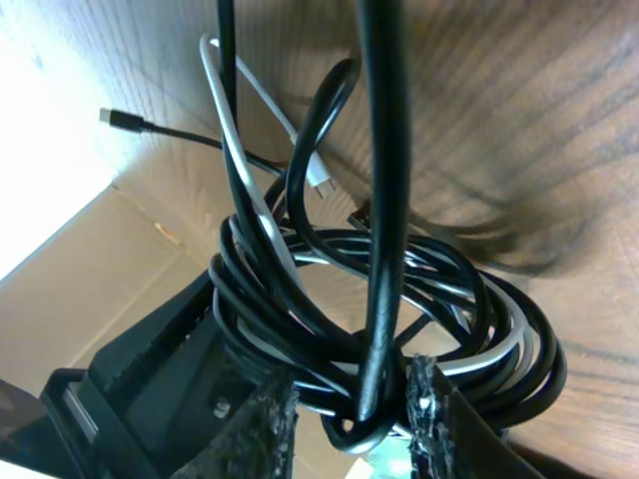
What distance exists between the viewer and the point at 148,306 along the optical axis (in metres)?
0.933

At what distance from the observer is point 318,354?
12.2 cm

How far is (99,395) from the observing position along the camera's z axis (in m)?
0.160

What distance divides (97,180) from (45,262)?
0.197 m

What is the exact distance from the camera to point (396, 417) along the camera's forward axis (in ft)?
0.348

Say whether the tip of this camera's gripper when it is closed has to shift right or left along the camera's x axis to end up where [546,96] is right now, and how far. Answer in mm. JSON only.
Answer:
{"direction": "right", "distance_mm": 49}

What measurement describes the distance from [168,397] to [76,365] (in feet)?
2.868

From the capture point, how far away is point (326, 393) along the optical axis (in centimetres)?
12.0

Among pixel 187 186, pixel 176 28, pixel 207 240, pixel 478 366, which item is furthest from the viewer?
pixel 207 240

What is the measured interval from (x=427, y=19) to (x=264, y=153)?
0.156 m

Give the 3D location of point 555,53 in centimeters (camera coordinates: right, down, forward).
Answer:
(5.1, -4.0, 9.0)

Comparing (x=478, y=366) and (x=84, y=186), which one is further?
(x=84, y=186)

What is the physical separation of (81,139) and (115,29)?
0.580 m

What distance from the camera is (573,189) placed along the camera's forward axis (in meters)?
0.115

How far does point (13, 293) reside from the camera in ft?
2.903

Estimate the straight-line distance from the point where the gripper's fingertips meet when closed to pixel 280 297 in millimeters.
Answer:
44

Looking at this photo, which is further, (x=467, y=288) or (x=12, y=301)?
(x=12, y=301)

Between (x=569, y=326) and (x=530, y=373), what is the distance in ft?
0.181

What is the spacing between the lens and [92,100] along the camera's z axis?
467 millimetres

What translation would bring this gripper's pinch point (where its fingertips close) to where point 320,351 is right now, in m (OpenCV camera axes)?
(-0.004, -0.003, 0.028)

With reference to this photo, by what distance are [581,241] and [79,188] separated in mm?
958

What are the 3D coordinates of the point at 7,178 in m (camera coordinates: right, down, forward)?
(-0.511, -0.100, 0.729)

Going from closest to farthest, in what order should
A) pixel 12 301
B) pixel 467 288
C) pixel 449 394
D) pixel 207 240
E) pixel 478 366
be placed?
pixel 449 394 → pixel 478 366 → pixel 467 288 → pixel 207 240 → pixel 12 301

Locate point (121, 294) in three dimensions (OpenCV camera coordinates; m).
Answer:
(-0.413, 0.116, 0.926)

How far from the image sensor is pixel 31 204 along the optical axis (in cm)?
81.7

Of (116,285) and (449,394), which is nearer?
(449,394)

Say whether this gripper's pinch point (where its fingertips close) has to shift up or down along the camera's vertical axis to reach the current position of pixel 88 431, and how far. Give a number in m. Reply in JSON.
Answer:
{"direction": "down", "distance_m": 0.034}
